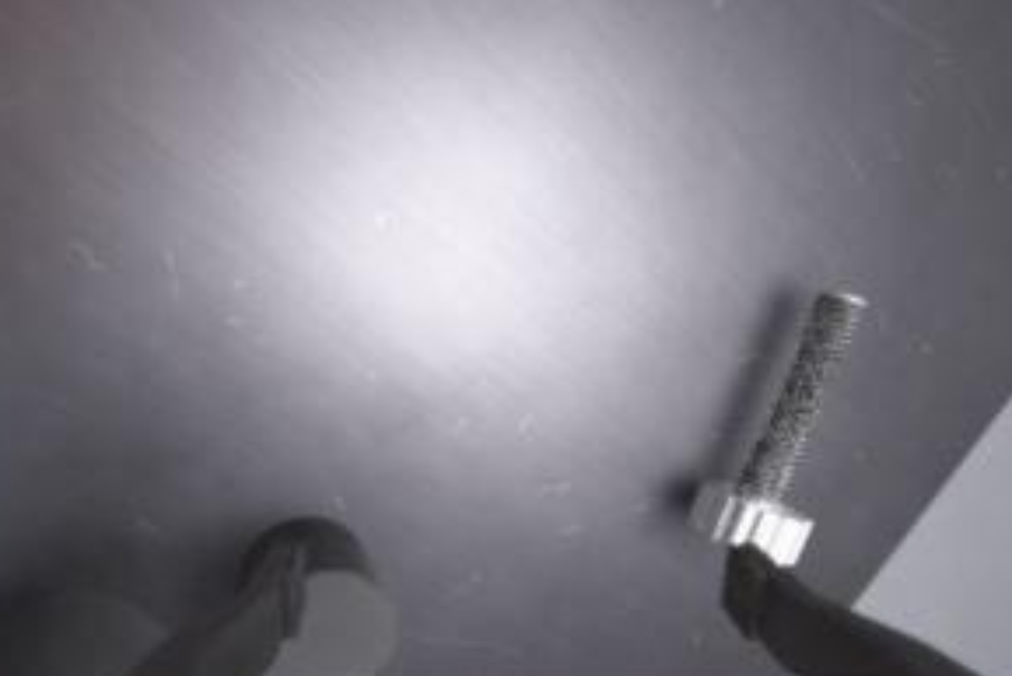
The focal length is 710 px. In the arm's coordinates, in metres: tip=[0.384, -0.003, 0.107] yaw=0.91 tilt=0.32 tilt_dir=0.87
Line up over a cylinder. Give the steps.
Cylinder: at (334, 614)
Spot straight below the gripper: (416, 460)
Offset right in the image ≈ -0.033 m
Offset up in the image ≈ -0.027 m
Image right, in the arm's axes = (cos(yaw), sin(yaw)) = (cos(0.91), sin(0.91)) = (0.614, 0.790)
Image up, in the arm's axes = (-sin(yaw), cos(yaw)) = (-0.790, 0.614)
Move = offset right × image right + offset up × image up = -0.033 × (0.614, 0.790) + (-0.027) × (-0.790, 0.614) = (0.001, -0.043) m
New position = tip + move = (0.384, -0.003) + (0.001, -0.043) = (0.385, -0.046) m
Length of the move = √(0.001² + (-0.043)²) = 0.043 m
Already lined up (within 0.02 m)? 0.043 ≥ 0.02, so no
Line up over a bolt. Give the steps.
Bolt: at (782, 443)
Spot straight below the gripper: (416, 460)
Offset right in the image ≈ 0.123 m
Offset up in the image ≈ 0.000 m
Image right, in the arm's axes = (cos(yaw), sin(yaw)) = (cos(0.91), sin(0.91)) = (0.614, 0.790)
Image up, in the arm's axes = (-sin(yaw), cos(yaw)) = (-0.790, 0.614)
Move = offset right × image right + offset up × image up = 0.123 × (0.614, 0.790) + 0.000 × (-0.790, 0.614) = (0.076, 0.097) m
New position = tip + move = (0.384, -0.003) + (0.076, 0.097) = (0.460, 0.094) m
Length of the move = √(0.076² + 0.097²) = 0.123 m
Already lined up (within 0.02 m)? 0.123 ≥ 0.02, so no
